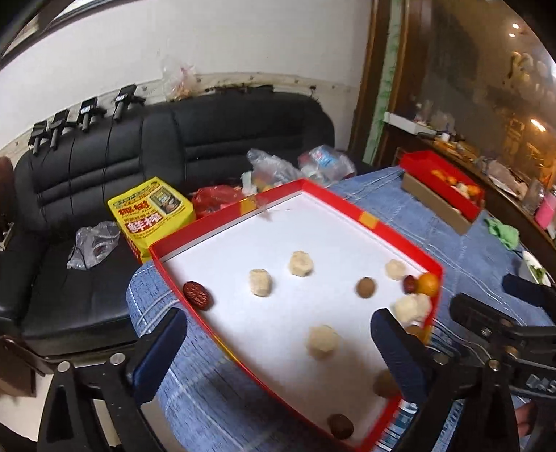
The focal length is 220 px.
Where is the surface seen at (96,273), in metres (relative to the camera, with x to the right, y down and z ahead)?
(-0.638, 0.147, 0.580)

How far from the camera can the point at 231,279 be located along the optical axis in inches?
8.44

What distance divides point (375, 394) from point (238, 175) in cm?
101.5

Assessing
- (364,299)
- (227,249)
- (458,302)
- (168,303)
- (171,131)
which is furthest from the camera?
(171,131)

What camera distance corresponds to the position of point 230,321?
17.9 cm

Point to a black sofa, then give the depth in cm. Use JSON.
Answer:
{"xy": [209, 135], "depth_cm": 94.2}

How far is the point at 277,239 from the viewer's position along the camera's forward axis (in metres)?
0.27

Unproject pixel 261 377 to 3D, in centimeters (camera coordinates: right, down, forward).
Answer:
(-1.3, 11.7, 14.5)

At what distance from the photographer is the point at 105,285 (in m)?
0.56

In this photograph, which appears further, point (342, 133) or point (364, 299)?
point (342, 133)

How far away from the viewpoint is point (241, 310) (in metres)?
0.19

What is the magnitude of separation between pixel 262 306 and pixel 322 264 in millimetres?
92

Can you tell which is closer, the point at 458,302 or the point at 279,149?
the point at 458,302

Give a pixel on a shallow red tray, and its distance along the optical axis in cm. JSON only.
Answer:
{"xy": [383, 225], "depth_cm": 29.9}

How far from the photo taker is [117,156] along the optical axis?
2.484ft

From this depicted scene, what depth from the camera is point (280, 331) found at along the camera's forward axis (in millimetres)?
179

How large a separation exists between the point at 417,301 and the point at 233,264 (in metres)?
0.21

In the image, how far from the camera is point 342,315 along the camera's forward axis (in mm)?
200

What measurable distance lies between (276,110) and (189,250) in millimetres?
1051
